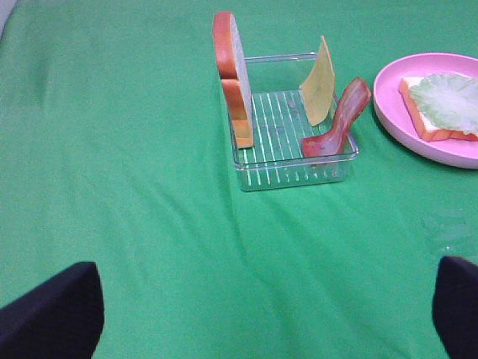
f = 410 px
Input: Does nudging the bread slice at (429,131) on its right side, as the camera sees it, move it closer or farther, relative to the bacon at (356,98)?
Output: closer
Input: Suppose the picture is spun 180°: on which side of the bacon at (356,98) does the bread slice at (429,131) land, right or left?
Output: left
